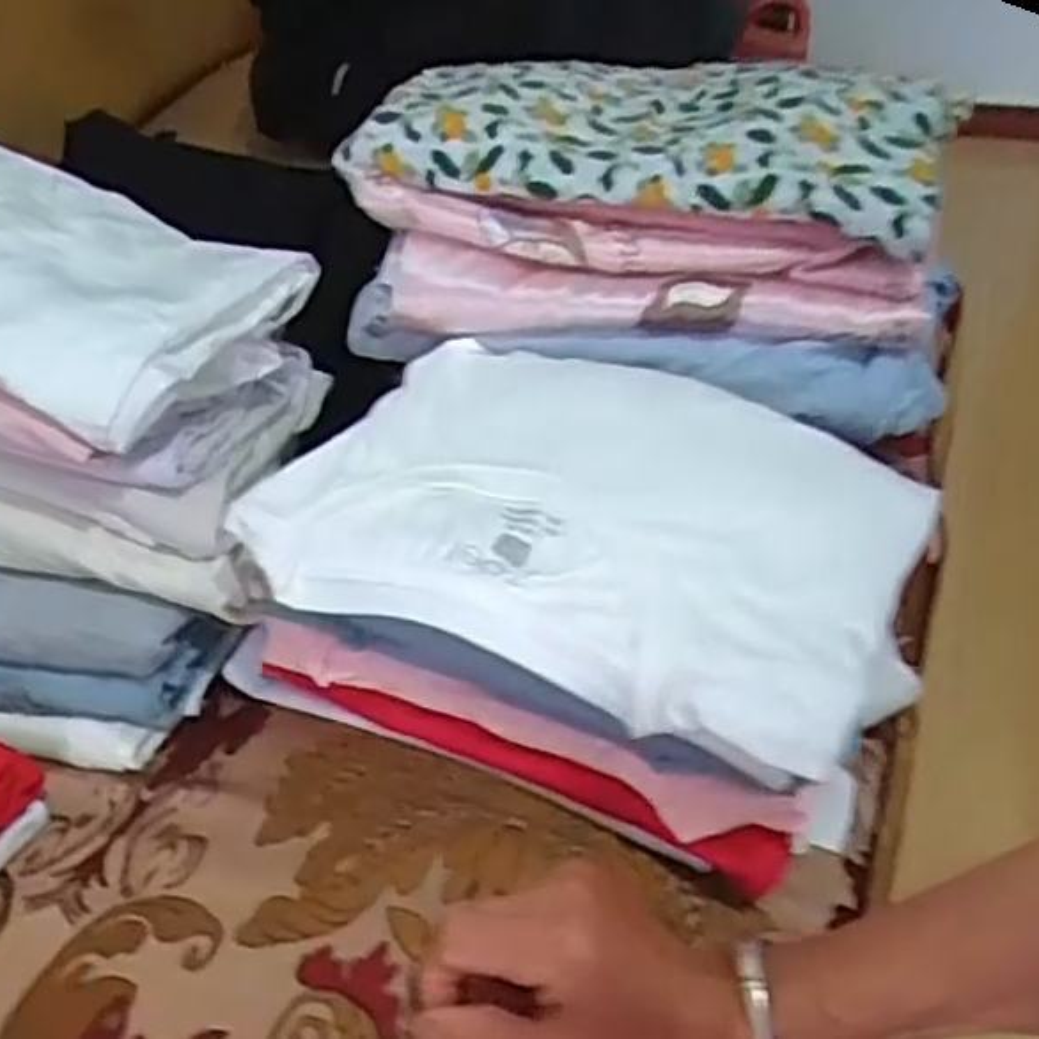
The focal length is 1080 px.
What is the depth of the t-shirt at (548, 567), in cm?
48.9
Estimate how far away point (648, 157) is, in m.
0.591
